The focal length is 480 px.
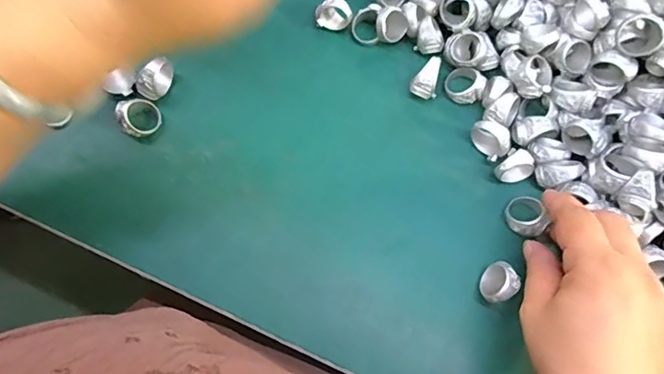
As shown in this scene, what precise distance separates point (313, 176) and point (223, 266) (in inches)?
3.30

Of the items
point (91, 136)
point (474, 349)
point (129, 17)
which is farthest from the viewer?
point (91, 136)

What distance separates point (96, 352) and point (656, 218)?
0.315 meters

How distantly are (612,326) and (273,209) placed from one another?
204 mm

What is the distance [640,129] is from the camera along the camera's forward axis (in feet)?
0.950

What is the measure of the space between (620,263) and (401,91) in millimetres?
181

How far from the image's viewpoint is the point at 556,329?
235 millimetres

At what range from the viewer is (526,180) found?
0.322 m

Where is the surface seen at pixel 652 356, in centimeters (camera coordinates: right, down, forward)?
(15.1, 7.9, 22.4)

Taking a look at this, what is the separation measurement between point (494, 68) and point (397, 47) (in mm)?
74

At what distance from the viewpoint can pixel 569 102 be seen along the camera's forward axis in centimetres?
31.3

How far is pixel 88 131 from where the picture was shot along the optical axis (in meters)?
0.327

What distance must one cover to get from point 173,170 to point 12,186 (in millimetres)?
102

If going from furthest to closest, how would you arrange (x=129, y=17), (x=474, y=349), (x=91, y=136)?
(x=91, y=136) > (x=474, y=349) > (x=129, y=17)

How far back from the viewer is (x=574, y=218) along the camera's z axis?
10.08 inches

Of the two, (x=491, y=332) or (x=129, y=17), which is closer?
(x=129, y=17)

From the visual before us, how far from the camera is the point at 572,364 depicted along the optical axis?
0.225 metres

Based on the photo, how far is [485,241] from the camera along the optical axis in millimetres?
314

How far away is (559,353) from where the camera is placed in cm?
23.0

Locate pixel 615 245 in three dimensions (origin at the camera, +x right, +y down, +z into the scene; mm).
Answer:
(144, 29, 239)

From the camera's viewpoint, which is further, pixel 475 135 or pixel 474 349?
pixel 475 135

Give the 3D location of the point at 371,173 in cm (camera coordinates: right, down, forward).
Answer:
(2.8, -1.0, 33.3)

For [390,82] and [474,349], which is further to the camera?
[390,82]
